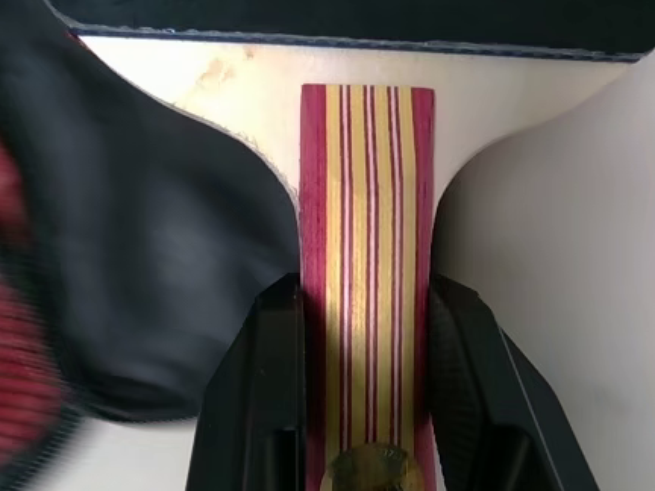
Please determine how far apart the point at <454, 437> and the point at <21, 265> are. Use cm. 13.2 cm
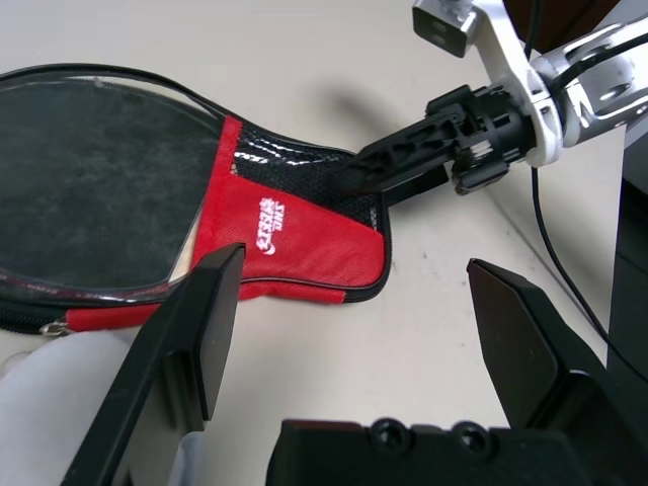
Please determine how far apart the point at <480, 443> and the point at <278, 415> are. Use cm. 15.6 cm
